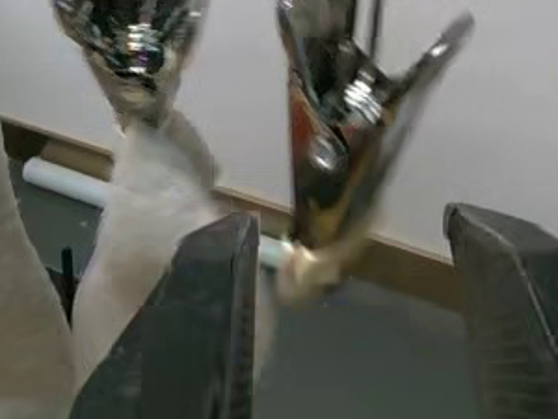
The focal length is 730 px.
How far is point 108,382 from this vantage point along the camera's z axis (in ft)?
0.23

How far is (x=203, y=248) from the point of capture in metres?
0.09

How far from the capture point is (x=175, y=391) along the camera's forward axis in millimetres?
67

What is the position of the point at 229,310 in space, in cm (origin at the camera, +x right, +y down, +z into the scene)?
(-0.5, 1.0, 7.6)

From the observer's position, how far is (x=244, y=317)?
78 millimetres

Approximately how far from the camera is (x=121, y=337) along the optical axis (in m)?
0.08

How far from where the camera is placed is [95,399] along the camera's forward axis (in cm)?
6.9

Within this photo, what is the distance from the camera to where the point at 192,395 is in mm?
67

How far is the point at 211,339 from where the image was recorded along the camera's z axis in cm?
7.2

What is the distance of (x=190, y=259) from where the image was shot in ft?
0.28
